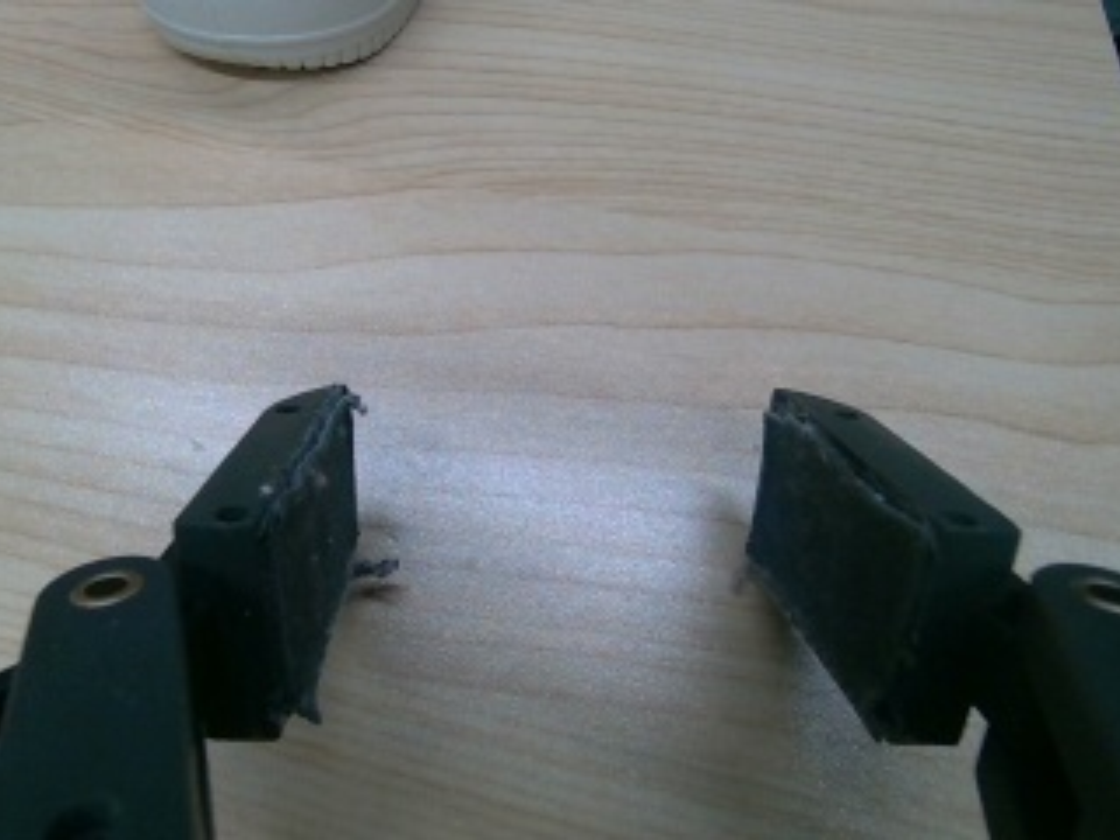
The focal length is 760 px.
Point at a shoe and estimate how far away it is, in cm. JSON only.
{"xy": [313, 36], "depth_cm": 14.8}
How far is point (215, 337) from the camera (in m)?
0.123
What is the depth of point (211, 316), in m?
0.125
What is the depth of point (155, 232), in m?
0.134
